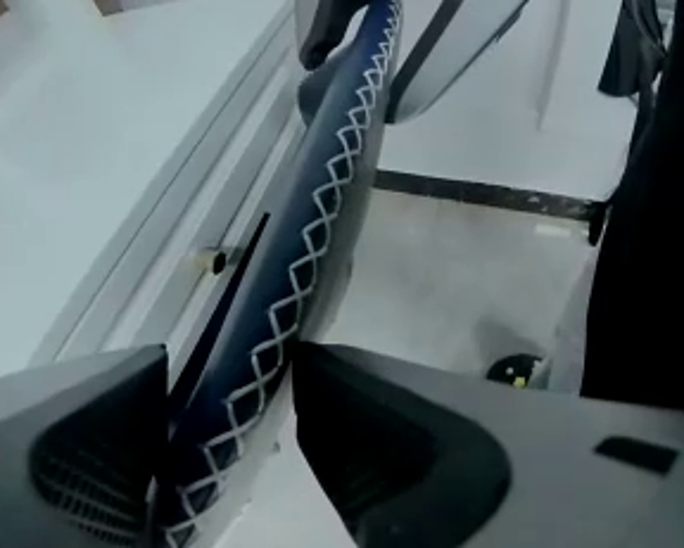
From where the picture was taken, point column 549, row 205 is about 964mm away.
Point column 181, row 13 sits 331mm from the camera.
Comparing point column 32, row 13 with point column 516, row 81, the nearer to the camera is point column 32, row 13.
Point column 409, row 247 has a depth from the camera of 1017mm.
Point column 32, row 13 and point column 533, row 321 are 1263mm apart.
